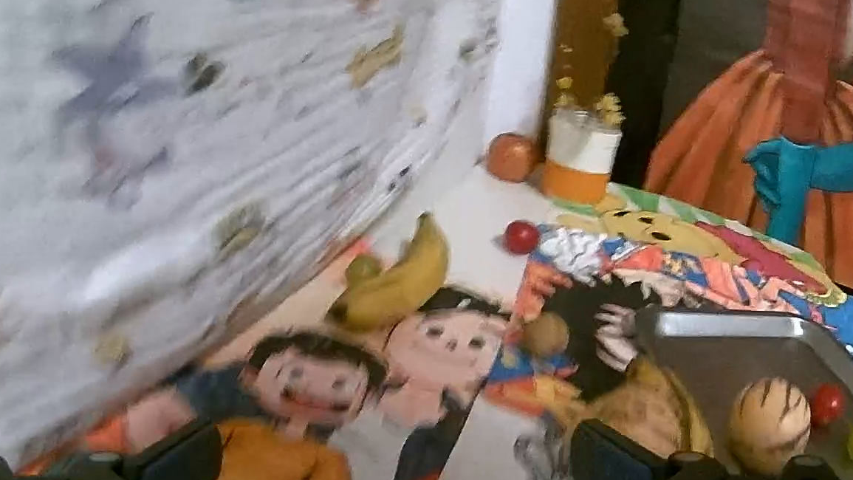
Let me know whether the brownish round fruit at (511, 157) exceeds 30 mm in width.
Answer: yes
quick check: the metal tray at (716, 354) or the small red fruit at (520, 237) closer to cam?
Answer: metal tray
